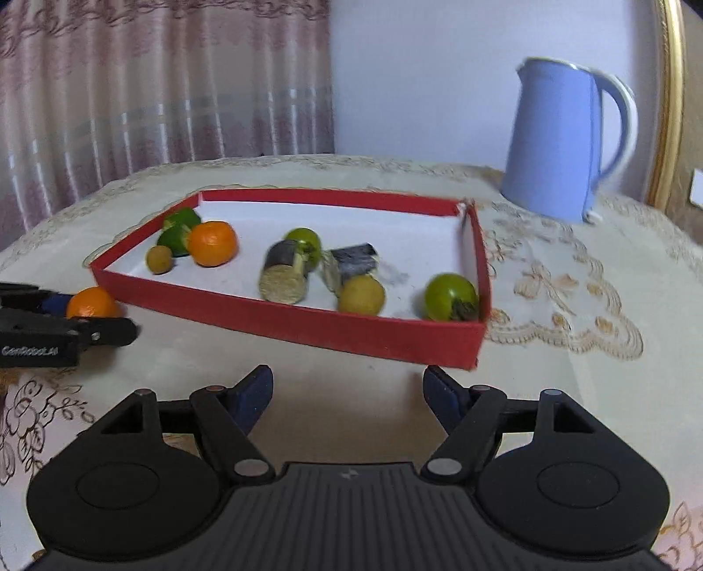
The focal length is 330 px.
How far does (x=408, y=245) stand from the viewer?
297 mm

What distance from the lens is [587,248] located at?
309mm

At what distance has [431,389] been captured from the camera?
0.386 ft

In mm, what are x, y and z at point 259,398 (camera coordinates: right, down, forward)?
(-33, 38, 110)

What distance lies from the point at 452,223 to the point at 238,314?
225 mm

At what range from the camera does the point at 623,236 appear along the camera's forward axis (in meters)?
0.346

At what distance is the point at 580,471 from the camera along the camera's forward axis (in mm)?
45

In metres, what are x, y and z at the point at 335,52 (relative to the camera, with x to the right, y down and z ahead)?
(-0.063, -0.995, 1.093)

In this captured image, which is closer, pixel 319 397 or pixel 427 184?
pixel 319 397

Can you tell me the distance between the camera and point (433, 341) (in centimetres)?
16.7

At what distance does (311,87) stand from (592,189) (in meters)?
1.208

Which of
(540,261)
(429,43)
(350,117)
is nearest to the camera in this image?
(540,261)

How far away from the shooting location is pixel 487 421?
7.2cm

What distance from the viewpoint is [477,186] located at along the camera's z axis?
480 millimetres

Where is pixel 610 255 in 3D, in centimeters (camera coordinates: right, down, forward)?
(30.6, -4.4, 29.6)

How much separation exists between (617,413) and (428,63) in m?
1.171

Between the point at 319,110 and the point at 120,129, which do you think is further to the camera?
the point at 319,110

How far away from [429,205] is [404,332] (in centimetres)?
18.9

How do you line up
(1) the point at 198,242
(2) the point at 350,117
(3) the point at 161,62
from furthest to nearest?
(2) the point at 350,117 → (3) the point at 161,62 → (1) the point at 198,242

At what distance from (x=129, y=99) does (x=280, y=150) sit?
2.146ft

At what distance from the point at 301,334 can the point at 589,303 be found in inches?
9.22

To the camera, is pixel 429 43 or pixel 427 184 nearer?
pixel 427 184

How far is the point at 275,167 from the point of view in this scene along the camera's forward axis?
0.573 m
